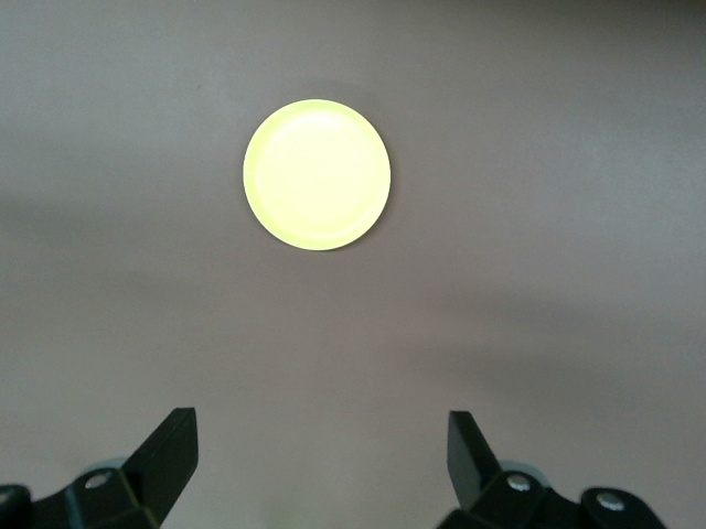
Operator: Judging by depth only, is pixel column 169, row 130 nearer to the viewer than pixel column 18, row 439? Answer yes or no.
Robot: Yes
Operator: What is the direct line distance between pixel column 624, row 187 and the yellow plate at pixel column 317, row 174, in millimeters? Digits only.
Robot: 387
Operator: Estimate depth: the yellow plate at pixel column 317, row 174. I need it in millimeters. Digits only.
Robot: 546
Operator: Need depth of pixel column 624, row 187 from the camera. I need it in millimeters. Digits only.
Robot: 530
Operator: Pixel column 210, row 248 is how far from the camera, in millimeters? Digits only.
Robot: 576
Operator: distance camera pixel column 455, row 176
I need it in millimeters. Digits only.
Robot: 540
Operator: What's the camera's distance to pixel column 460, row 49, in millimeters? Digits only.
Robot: 511
